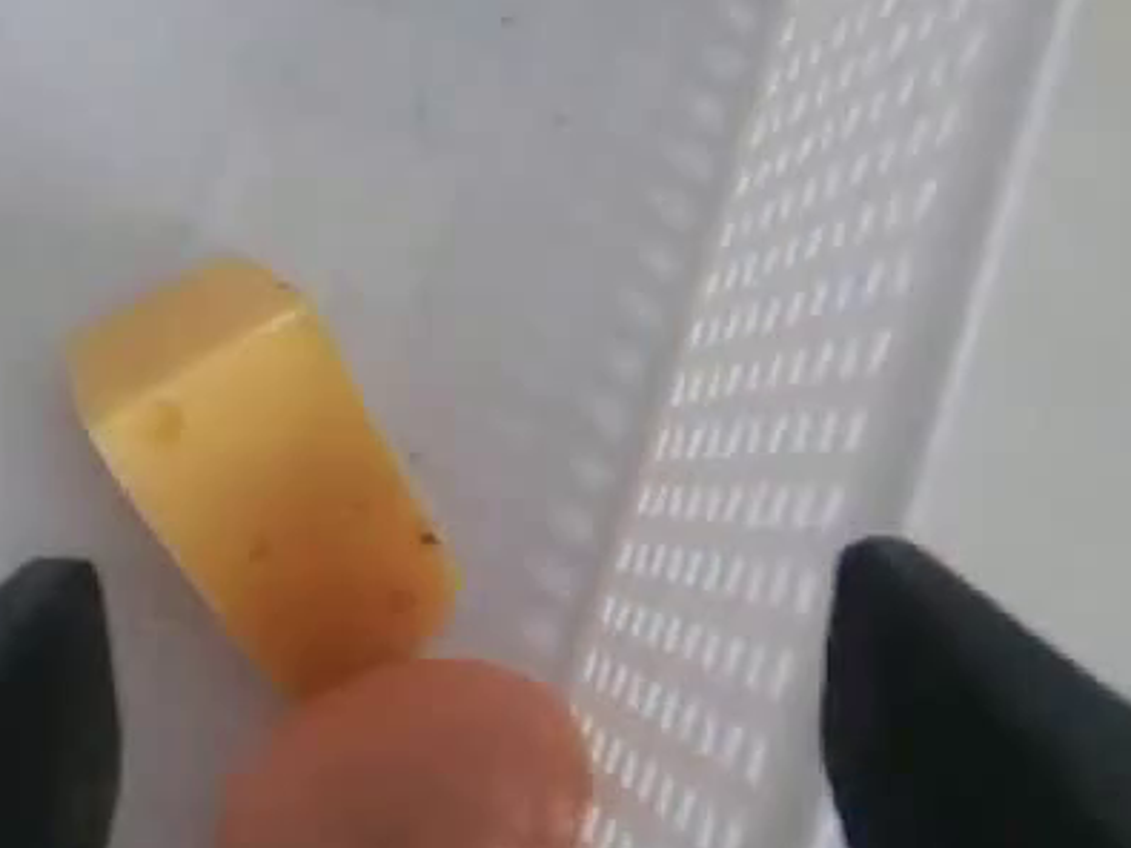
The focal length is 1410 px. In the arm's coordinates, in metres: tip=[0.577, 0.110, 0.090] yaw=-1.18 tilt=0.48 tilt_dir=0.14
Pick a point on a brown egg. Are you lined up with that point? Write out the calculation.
Brown egg: at (399, 820)
Going straight down, the gripper lands at: (369, 553)
Error right in the picture ≈ 0.004 m
Error up in the picture ≈ -0.033 m
Picture right, in the arm's axes = (cos(yaw), sin(yaw)) = (cos(-1.18), sin(-1.18)) = (0.381, -0.925)
Picture up, in the arm's axes = (-sin(yaw), cos(yaw)) = (0.925, 0.381)
Move = error right × picture right + error up × picture up = 0.004 × (0.381, -0.925) + (-0.033) × (0.925, 0.381) = (-0.029, -0.016) m
Target = tip + move = (0.577, 0.110) + (-0.029, -0.016) = (0.548, 0.094) m
Length of the move = √((-0.029)² + (-0.016)²) = 0.033 m
Lined up (within 0.02 m)? 0.033 ≥ 0.02, so no
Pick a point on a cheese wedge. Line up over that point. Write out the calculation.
Cheese wedge: at (256, 471)
Going straight down, the gripper lands at: (369, 553)
Error right in the picture ≈ -0.017 m
Error up in the picture ≈ 0.012 m
Picture right, in the arm's axes = (cos(yaw), sin(yaw)) = (cos(-1.18), sin(-1.18)) = (0.381, -0.925)
Picture up, in the arm's axes = (-sin(yaw), cos(yaw)) = (0.925, 0.381)
Move = error right × picture right + error up × picture up = -0.017 × (0.381, -0.925) + 0.012 × (0.925, 0.381) = (0.005, 0.020) m
Target = tip + move = (0.577, 0.110) + (0.005, 0.020) = (0.582, 0.130) m
Length of the move = √(0.005² + 0.020²) = 0.021 m
Already lined up (within 0.02 m)? 0.021 ≥ 0.02, so no
